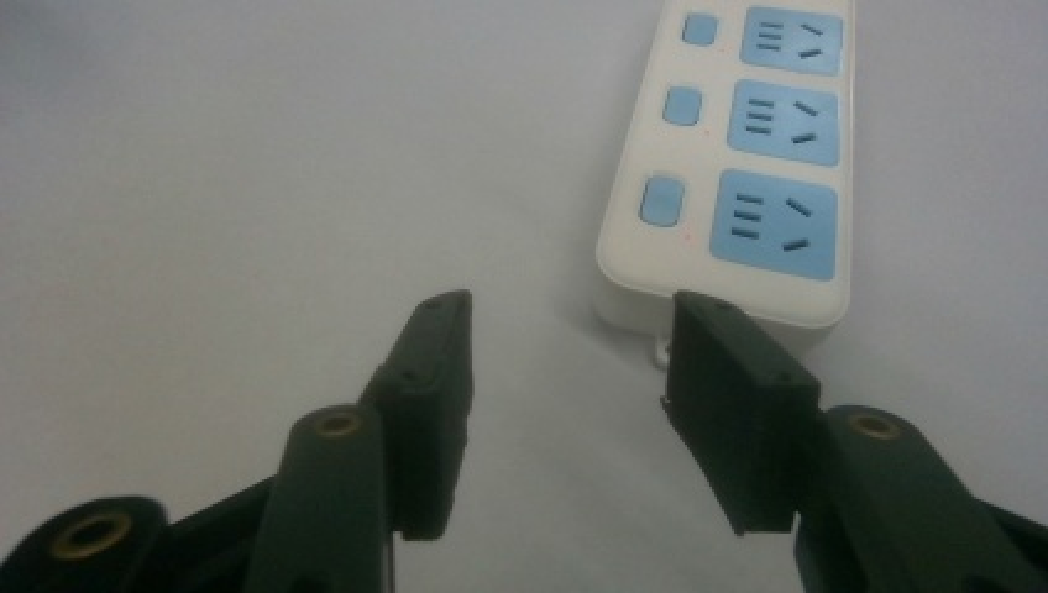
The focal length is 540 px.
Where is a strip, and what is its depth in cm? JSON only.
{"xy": [742, 161], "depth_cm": 16.9}
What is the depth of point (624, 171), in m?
0.172
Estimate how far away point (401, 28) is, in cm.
25.6
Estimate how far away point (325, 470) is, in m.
0.061
